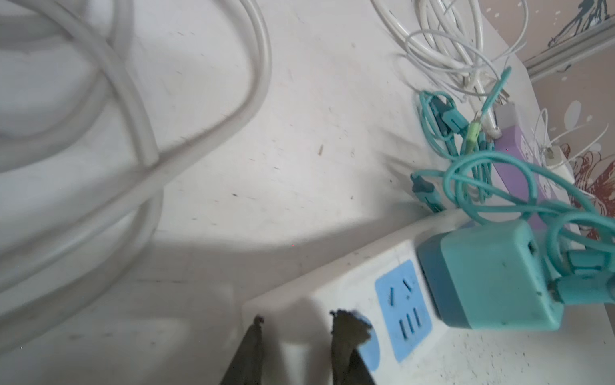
Operator: What's the distance to the spot at [430, 255] from the camera position (centimeters)? A rough figure will do.
Robot: Roughly 14 cm.
Operator: 20 cm: is the spot at [24, 163] farther than that from the camera?
Robot: nope
Operator: Where along the depth axis is the spot at [399, 173], counting from the camera (centimeters)? A rough figure will do.
Robot: Looks like 21 cm.
Operator: Quick sanity check: the spot at [67, 309] more than 20 cm out from the camera?
Robot: nope
